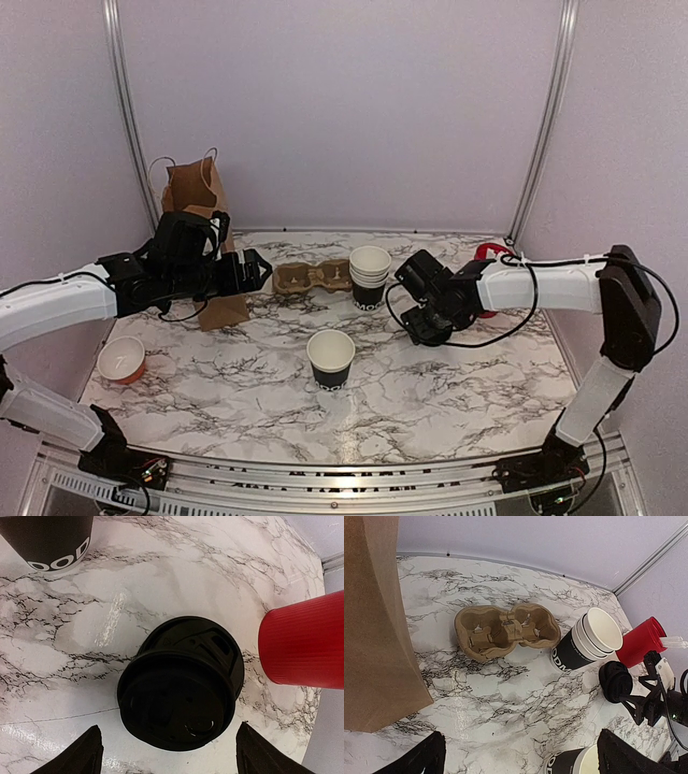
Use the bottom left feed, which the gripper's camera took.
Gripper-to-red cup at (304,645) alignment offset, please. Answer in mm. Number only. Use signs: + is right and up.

137, 19

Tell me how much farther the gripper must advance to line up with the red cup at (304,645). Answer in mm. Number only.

74

